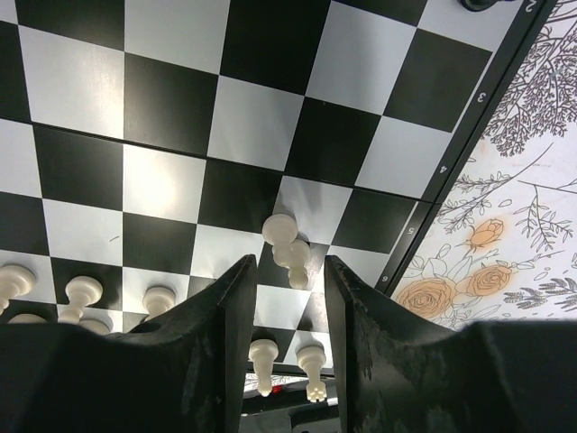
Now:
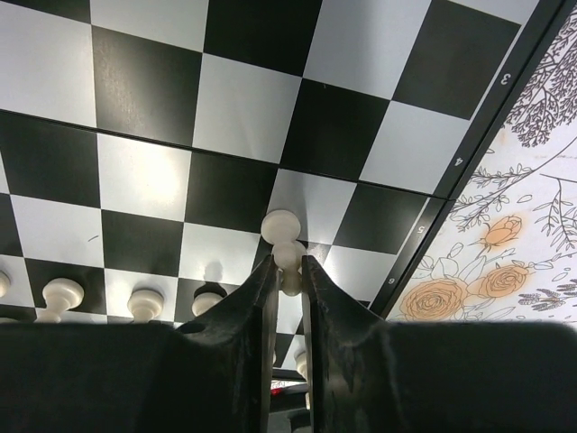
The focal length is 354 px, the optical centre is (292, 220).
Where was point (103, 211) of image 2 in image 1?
[124, 214]
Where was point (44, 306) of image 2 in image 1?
[67, 302]
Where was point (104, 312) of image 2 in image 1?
[120, 308]
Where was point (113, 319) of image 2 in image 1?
[127, 315]
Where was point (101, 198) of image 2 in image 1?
[123, 202]
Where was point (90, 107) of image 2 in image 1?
[119, 121]
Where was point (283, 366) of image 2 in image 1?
[285, 361]
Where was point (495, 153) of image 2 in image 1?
[476, 162]
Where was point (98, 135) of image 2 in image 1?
[124, 146]
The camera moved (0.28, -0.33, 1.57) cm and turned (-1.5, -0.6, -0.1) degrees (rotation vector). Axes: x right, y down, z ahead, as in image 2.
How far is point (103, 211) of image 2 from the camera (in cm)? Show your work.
Same point in image 1: (124, 214)
Lens distortion: small
Corrected for the turn = (124, 214) rotated by (1.5, 0.6, 0.1) degrees = (128, 204)
Parallax in x = 128 − 103 = 25 px
Pixels from centre = 128 − 292 = -164 px
Depth = (focal length × move right − pixels from centre × move ahead) ÷ parallax = (354 × 0.28 − (-164) × 1.57) ÷ 25 = (99.12 − (-257.48)) ÷ 25 = 356.6 ÷ 25 = 14.3 cm
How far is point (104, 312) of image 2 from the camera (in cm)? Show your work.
Same point in image 1: (120, 308)
Lens distortion: small
Corrected for the turn = (120, 308) rotated by (1.5, 0.6, 0.1) degrees = (125, 298)
Parallax in x = 125 − 104 = 21 px
Pixels from centre = 125 − 292 = -167 px
Depth = (focal length × move right − pixels from centre × move ahead) ÷ parallax = (354 × 0.28 − (-167) × 1.57) ÷ 21 = (99.12 − (-262.19)) ÷ 21 = 361.31 ÷ 21 = 17.2 cm
